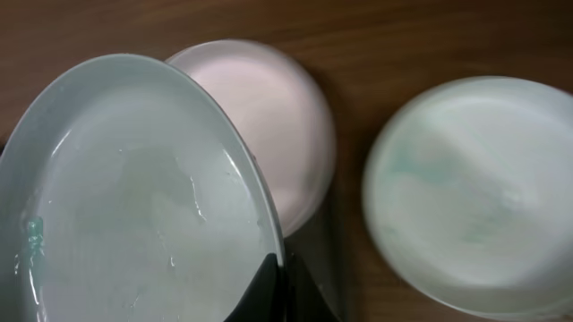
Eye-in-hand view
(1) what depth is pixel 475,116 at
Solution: 240 millimetres from the camera.
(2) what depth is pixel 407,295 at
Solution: 250 millimetres from the camera.
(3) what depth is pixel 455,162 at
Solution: 245 millimetres from the camera.
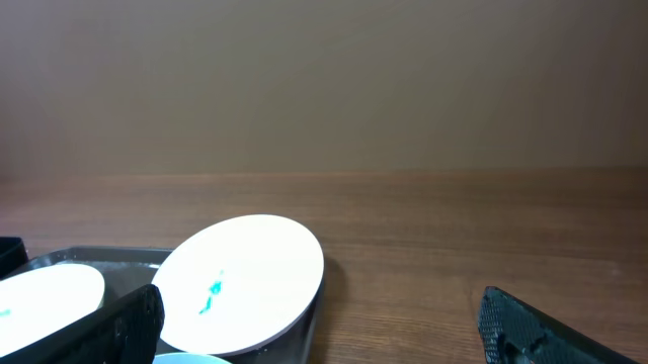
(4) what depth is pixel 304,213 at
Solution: 506 millimetres from the camera.
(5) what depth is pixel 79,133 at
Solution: 712 millimetres from the camera.
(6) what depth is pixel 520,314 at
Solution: 76 millimetres from the camera.
